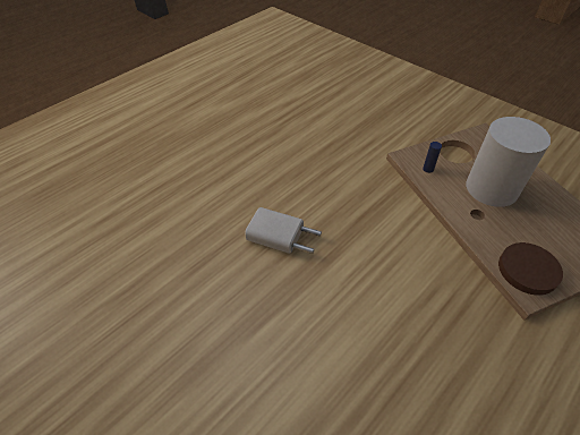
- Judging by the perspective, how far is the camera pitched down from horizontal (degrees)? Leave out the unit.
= 50
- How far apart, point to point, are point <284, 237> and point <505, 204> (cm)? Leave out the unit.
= 19.5
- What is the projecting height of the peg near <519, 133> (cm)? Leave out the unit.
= 6.2
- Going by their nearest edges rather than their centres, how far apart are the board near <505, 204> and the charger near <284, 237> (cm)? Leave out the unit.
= 10.2
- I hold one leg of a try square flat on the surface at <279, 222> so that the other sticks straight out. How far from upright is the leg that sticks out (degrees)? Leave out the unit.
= 0
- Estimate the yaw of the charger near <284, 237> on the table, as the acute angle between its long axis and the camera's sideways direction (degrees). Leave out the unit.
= 22
